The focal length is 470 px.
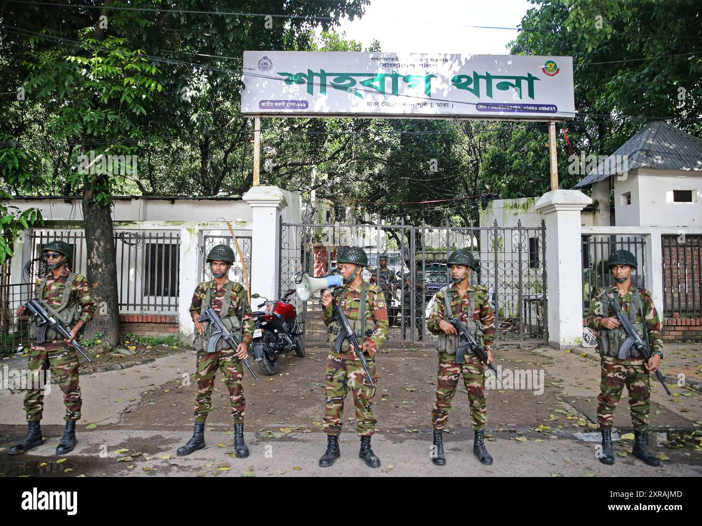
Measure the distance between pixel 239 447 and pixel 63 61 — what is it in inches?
256

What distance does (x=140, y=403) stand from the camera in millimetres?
5493

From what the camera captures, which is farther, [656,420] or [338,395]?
[656,420]

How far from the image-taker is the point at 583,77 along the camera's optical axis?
467 inches

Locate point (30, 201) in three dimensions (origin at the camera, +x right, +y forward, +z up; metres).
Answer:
(-7.89, 11.58, 1.53)

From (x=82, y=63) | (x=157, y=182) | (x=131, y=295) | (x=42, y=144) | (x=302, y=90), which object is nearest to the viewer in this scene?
(x=82, y=63)

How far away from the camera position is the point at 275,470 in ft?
11.8

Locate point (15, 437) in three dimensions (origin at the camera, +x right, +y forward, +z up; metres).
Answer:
(-3.10, 4.35, -1.62)

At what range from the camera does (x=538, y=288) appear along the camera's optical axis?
39.0 ft

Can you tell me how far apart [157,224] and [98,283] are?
1.48 meters

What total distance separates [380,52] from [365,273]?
7122 mm

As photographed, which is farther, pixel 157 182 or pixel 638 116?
pixel 157 182

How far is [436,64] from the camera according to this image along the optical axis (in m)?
8.20

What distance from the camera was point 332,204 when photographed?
22.3 meters

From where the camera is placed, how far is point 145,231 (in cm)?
941

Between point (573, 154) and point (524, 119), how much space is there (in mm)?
6590

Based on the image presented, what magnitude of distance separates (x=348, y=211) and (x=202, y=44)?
15.4 m

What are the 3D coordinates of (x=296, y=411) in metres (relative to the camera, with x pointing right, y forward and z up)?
(-0.61, 5.22, -1.65)

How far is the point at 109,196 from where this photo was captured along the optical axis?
25.9 feet

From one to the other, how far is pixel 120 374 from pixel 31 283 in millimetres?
3178

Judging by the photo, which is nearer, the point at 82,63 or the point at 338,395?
the point at 338,395

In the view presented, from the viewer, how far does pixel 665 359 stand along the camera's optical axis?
7.53 m

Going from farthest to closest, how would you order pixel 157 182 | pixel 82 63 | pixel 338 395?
pixel 157 182, pixel 82 63, pixel 338 395
